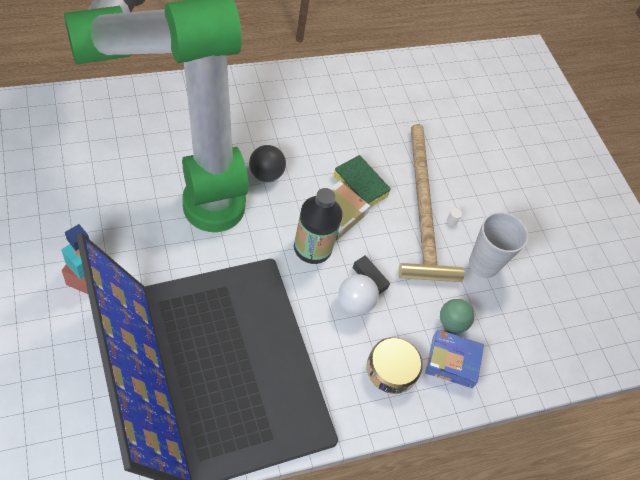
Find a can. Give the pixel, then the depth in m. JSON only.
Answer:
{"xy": [394, 365], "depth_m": 1.146}

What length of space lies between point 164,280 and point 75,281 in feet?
0.457

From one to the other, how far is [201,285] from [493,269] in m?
0.496

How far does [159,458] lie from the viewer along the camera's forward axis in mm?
948

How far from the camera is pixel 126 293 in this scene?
108.4cm

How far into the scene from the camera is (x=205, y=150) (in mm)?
1149

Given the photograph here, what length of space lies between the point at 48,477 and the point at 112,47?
649 millimetres

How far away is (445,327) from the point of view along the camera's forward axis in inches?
47.64

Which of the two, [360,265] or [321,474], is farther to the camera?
[321,474]

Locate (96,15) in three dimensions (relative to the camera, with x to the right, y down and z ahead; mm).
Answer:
(-359, -360, 1180)

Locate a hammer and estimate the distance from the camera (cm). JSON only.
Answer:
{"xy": [426, 222], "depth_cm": 131.3}

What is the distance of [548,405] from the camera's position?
3.888 ft

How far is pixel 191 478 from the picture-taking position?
1.036 m

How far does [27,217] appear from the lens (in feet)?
4.053

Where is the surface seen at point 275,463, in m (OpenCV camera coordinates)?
(-0.064, 0.324, 1.066)

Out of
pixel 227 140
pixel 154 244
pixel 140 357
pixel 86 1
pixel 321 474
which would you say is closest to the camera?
pixel 140 357

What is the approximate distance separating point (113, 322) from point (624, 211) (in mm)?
985

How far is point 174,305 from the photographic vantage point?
1.173 meters

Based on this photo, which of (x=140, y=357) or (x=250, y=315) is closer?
(x=140, y=357)
